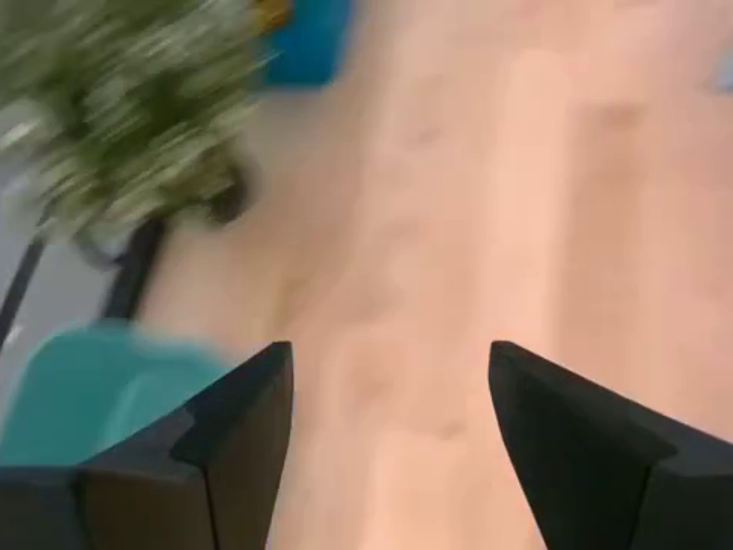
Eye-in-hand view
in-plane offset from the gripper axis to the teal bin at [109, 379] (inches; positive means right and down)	(-7.0, 5.0)
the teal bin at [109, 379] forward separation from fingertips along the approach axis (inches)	8.0
